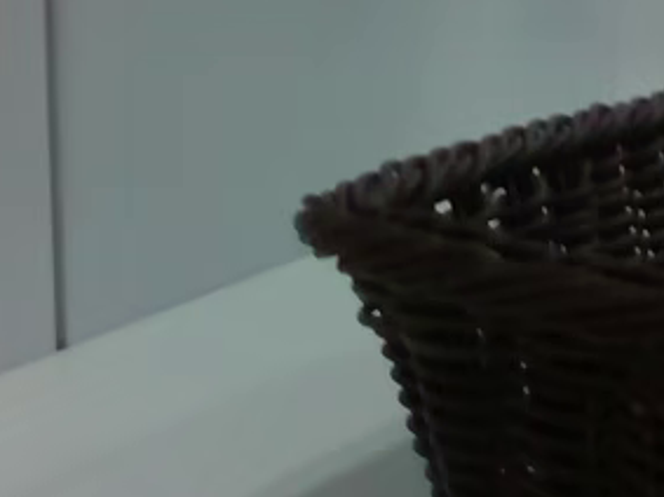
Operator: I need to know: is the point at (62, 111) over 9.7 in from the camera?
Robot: yep
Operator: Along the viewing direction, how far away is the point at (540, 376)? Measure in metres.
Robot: 0.335 m
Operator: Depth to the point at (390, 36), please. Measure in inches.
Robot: 26.7 in
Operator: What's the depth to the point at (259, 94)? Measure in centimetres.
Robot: 62.3 cm
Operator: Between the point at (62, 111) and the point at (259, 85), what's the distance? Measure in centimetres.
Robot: 10.6 cm
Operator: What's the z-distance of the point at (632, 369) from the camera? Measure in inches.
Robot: 12.5 in
